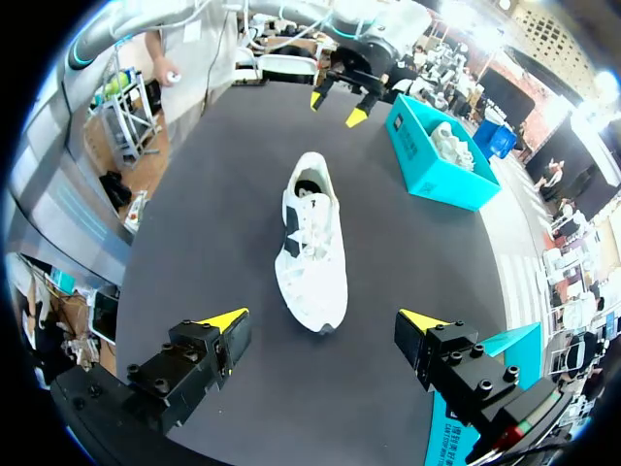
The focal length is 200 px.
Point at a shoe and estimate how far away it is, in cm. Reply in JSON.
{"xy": [312, 246], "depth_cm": 29.1}
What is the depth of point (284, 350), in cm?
28.8
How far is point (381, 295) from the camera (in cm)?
36.3
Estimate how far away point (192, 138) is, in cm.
45.0
